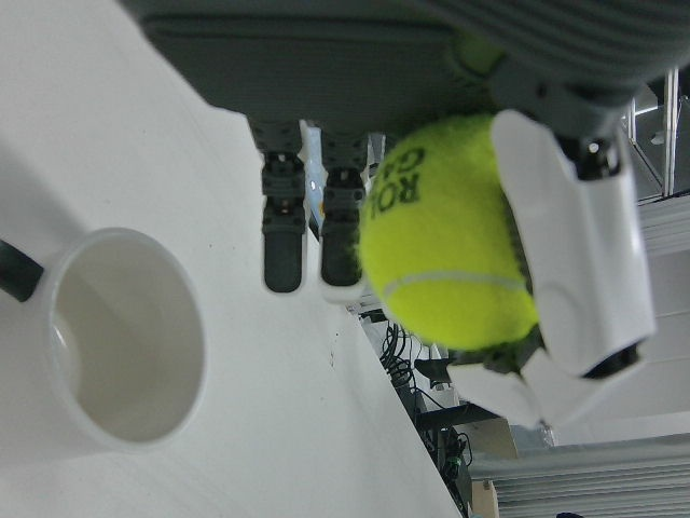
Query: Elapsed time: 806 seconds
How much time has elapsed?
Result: 806 seconds have elapsed.
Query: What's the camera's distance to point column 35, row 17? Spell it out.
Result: Thirty-one centimetres.
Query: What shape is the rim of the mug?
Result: The rim of the mug is round.
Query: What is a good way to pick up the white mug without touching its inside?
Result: Grip it by the handle.
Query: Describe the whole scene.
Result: A robotic hand with dark and white parts holds a yellow-green tennis ball above a white tabletop. A white mug with a dark handle stands on the table to the left. Beyond the table edge there are black cables and other items in the background.
